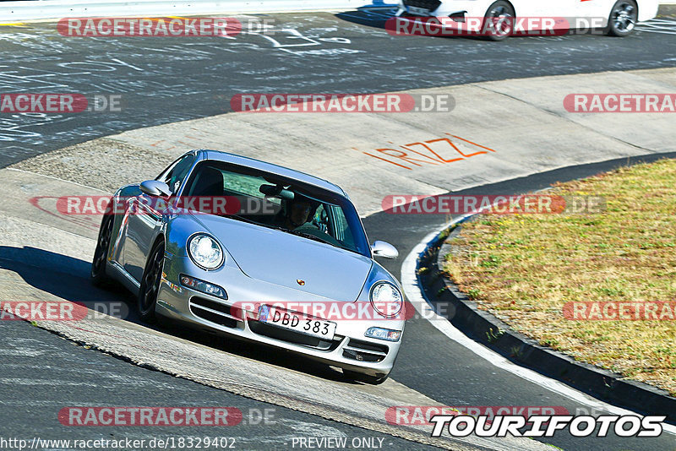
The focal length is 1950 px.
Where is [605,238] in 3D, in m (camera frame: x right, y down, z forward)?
(3.36, 0.16, 24.45)

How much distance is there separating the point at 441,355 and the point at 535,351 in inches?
31.8

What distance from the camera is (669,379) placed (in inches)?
585

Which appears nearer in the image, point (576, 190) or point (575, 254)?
point (575, 254)

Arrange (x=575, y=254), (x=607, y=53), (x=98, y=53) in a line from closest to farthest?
1. (x=575, y=254)
2. (x=98, y=53)
3. (x=607, y=53)

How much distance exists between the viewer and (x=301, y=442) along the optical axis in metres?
10.1

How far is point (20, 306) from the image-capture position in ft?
44.2

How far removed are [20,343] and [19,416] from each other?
2336 mm

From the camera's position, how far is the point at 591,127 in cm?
3884

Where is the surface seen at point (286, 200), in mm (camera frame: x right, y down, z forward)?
(-419, -201, 15680)

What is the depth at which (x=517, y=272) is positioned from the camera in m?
21.3

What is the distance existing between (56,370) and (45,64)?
25.1 m

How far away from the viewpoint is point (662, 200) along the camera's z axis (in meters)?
28.5

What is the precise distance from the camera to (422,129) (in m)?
35.5

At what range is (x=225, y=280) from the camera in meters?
13.1

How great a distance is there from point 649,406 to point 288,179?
3.61 meters

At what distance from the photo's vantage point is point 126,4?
44031 millimetres

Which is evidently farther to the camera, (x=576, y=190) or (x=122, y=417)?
(x=576, y=190)

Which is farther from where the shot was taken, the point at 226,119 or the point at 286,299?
the point at 226,119

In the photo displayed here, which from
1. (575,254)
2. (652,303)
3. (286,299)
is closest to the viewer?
(286,299)

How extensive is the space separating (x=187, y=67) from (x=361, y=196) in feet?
33.3

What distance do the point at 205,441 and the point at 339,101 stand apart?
87.7ft

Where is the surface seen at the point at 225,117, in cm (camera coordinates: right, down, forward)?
(-191, -182, 3291)
